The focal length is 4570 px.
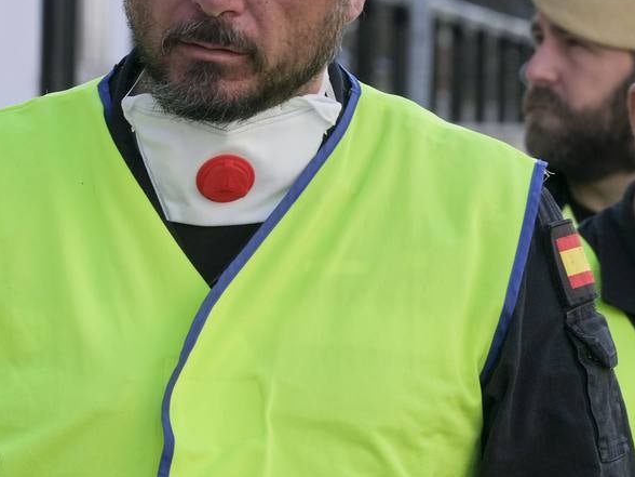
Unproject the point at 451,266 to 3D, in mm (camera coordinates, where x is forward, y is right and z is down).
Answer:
(4933, 145, 30)

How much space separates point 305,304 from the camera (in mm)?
4843

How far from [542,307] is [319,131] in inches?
13.8

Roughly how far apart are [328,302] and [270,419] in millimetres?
160

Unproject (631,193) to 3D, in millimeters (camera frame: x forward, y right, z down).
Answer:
(7420, 510, -74)

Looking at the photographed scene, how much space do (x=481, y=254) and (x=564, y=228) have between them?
0.22 metres

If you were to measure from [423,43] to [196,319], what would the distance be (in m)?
9.11

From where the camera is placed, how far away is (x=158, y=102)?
16.6ft

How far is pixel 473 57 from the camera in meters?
26.9

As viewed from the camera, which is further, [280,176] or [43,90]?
[43,90]

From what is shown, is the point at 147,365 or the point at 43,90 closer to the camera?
the point at 147,365

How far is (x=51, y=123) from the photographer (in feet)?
17.0

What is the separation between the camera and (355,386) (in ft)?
15.7

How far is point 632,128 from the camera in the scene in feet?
25.8

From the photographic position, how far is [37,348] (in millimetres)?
4806

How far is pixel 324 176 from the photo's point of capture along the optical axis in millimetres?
5040

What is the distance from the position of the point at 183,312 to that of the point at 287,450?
0.64 ft

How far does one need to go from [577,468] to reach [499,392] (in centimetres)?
12

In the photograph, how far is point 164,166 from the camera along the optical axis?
5031 mm

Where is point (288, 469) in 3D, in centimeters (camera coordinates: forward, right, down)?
(477, -3, 24)
